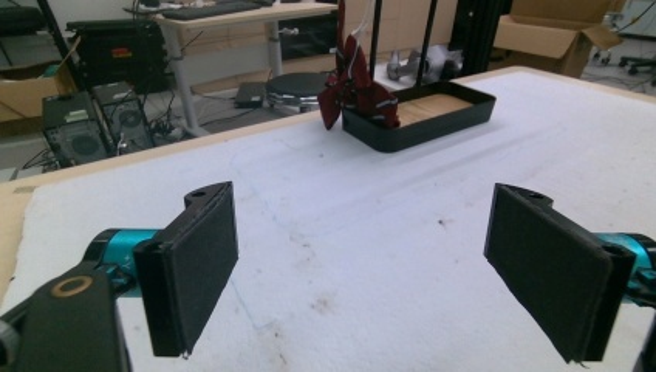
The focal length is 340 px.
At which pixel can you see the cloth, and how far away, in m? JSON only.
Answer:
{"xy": [351, 86], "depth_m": 0.382}

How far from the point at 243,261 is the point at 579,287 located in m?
0.215

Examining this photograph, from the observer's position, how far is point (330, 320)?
0.207 meters

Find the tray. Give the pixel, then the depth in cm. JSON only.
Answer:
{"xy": [457, 117], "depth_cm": 41.5}

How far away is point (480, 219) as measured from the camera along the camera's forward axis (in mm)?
285

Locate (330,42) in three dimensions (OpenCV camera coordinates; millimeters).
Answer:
(18, -1211, 2834)

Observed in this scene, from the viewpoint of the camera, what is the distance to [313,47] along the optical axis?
2774 mm

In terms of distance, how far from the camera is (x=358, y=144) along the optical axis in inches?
15.68

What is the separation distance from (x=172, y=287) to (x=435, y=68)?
2584 millimetres

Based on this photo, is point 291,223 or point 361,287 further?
point 291,223

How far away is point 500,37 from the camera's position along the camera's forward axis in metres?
1.897

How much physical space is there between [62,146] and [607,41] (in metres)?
2.500

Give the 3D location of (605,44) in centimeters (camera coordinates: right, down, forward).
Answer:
(141.9, -72.4, 170.4)

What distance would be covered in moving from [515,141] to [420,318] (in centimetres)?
29.4

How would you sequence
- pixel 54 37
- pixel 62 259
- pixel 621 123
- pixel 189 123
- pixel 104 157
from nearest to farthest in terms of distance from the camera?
pixel 62 259, pixel 621 123, pixel 104 157, pixel 189 123, pixel 54 37

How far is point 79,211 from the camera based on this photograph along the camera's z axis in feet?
0.976

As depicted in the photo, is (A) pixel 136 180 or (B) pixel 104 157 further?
(B) pixel 104 157

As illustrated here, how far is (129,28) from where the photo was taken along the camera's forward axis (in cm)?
220.6

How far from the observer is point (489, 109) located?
0.444m
